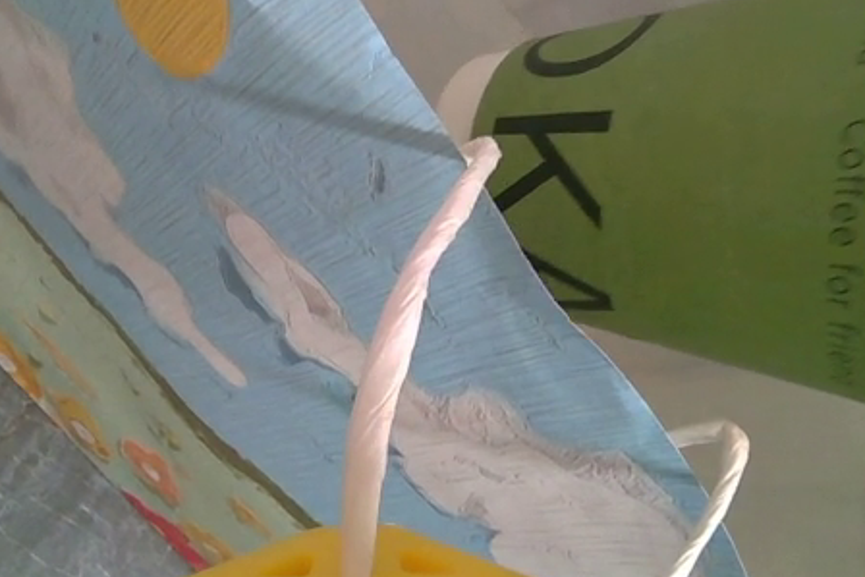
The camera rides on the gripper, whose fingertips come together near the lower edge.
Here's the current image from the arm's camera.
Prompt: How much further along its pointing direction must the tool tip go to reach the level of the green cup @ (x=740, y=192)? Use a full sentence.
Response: The approach-axis offset between the TCP and the green cup @ (x=740, y=192) is 5.0 centimetres.

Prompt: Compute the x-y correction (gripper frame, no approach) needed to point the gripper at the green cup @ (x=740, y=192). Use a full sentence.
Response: The gripper should go 6.3 centimetres to the right and 3.1 centimetres up.

